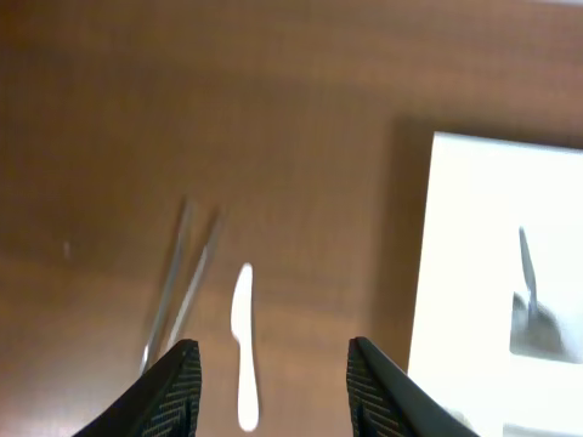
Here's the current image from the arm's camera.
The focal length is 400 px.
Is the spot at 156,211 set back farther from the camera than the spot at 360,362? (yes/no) yes
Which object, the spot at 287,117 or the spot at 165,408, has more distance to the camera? the spot at 287,117
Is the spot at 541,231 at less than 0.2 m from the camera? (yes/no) no
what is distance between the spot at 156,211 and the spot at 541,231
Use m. 0.447 m
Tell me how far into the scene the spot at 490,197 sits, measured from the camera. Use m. 0.461 m
